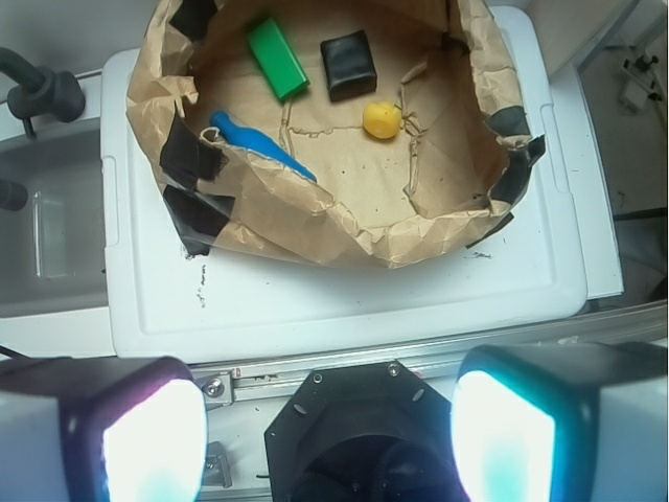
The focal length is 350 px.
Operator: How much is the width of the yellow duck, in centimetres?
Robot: 3.1
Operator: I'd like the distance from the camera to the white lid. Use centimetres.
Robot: 28.8
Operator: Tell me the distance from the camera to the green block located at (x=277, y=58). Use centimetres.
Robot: 28.5
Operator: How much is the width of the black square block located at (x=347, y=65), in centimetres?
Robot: 4.0
